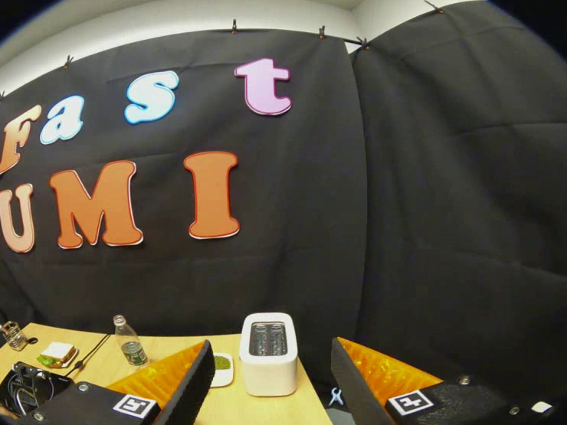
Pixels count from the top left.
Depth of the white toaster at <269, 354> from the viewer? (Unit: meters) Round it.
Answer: around 0.38 m
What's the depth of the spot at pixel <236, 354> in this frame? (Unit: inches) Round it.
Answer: around 22 in
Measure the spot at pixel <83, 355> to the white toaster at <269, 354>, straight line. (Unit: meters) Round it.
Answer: around 0.61 m
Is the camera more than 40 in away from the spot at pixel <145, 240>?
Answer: no
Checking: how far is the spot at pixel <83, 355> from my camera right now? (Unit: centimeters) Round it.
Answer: around 42 cm
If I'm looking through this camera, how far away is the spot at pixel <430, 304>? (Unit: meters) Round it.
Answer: around 0.50 m
